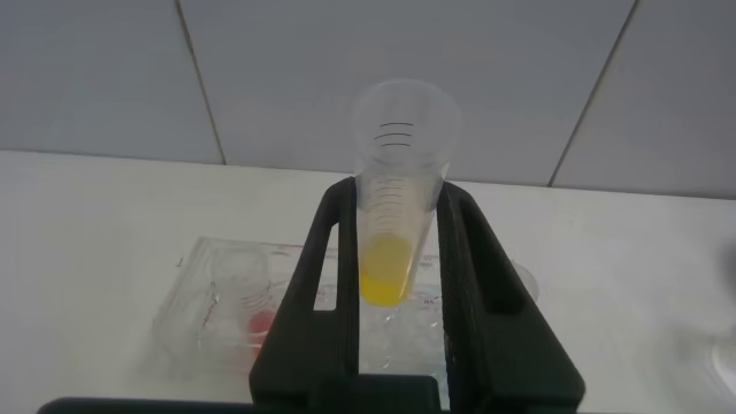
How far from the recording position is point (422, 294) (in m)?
0.313

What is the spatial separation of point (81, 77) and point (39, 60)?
0.040m

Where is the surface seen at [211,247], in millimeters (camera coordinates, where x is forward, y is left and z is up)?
(377, 156, -37)

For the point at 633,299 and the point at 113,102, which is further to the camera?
the point at 113,102

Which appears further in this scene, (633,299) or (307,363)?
(633,299)

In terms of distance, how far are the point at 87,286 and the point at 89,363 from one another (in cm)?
8.2

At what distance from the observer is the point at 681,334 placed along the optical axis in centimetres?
31.0

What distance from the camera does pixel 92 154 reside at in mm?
479

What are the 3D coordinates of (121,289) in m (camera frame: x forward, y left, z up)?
(0.340, 0.224, -0.072)

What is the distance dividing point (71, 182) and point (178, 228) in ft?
0.578

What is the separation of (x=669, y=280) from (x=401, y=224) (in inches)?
14.30

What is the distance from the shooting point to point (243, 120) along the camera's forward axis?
0.422m

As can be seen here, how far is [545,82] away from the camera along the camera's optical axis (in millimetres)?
362

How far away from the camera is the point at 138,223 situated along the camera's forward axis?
0.401 metres

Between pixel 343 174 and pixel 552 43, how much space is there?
0.841 ft

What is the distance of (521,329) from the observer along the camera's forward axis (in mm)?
75

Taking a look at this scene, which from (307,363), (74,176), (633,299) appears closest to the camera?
(307,363)

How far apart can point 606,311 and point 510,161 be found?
0.183 meters

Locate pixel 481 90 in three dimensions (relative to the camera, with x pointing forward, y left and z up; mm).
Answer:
(374, -117, 121)

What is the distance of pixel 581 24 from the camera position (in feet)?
1.062

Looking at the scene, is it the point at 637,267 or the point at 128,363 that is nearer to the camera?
the point at 128,363

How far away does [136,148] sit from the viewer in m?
0.464

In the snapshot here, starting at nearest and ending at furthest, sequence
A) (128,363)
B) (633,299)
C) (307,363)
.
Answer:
(307,363)
(128,363)
(633,299)
